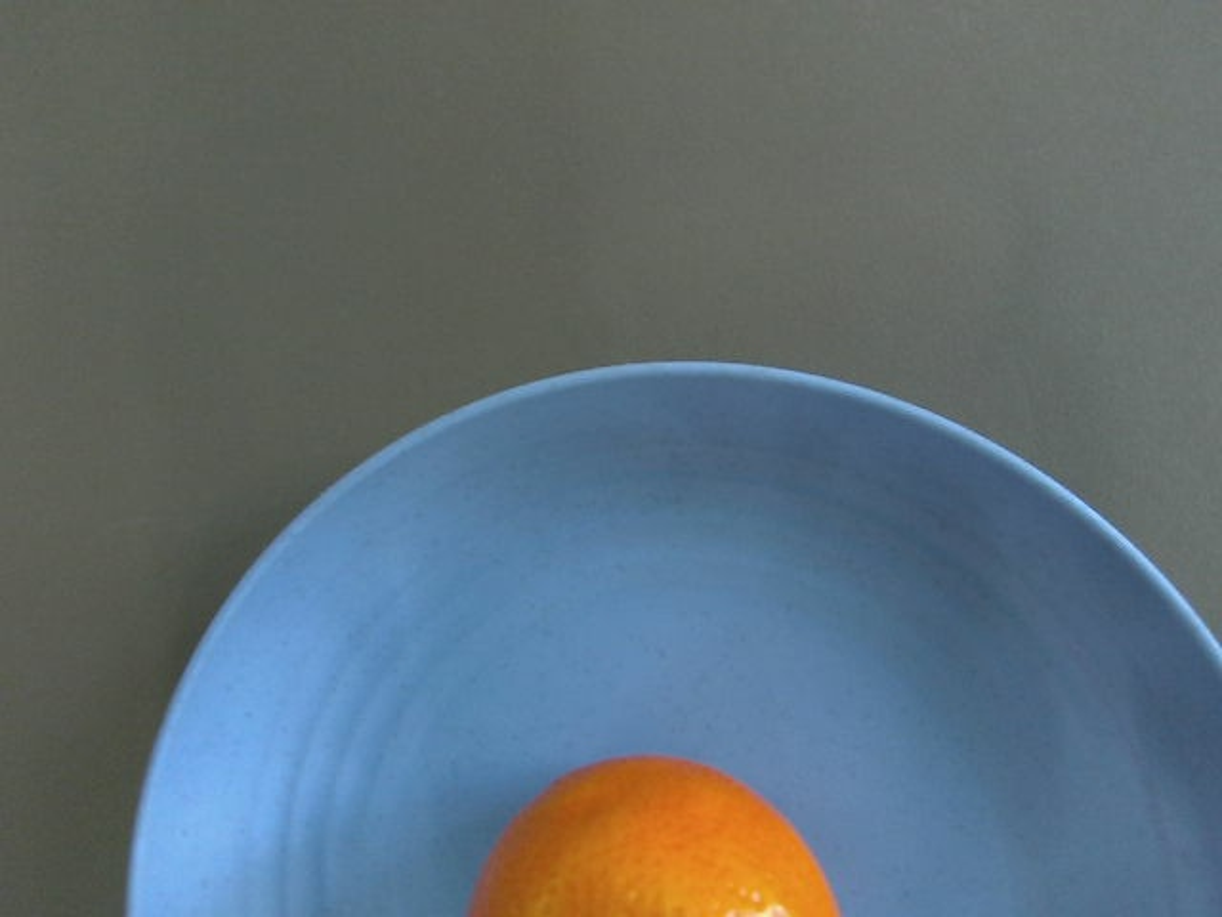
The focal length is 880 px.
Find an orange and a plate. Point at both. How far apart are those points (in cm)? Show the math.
Orange: pixel (653, 841), depth ≈ 15.4 cm
Plate: pixel (575, 575), depth ≈ 19.7 cm
Offset in the image plane ≈ 4.3 cm
Depth offset = 19.7 - 15.4 = 4.3 cm
Total distance = √(offset in the image plane² + depth offset²) = √(4.3² + 4.3²) = 6.1 cm
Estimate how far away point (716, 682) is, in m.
0.192
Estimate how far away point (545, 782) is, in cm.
19.8
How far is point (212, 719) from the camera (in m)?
0.184
